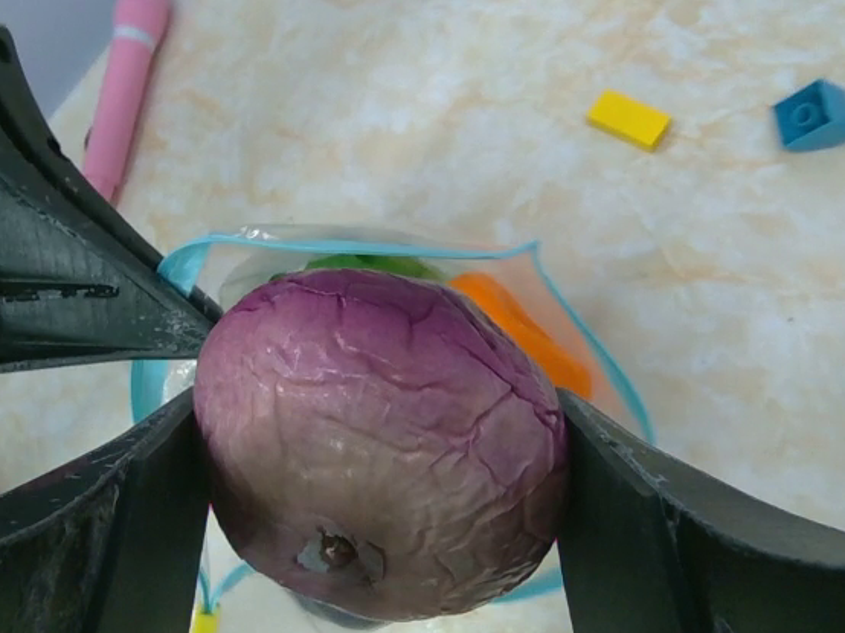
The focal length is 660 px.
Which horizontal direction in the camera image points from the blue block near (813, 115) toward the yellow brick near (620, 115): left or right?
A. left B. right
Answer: A.
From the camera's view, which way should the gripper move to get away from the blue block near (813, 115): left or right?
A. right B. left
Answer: B.
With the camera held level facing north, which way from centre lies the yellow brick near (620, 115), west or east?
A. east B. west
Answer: A.
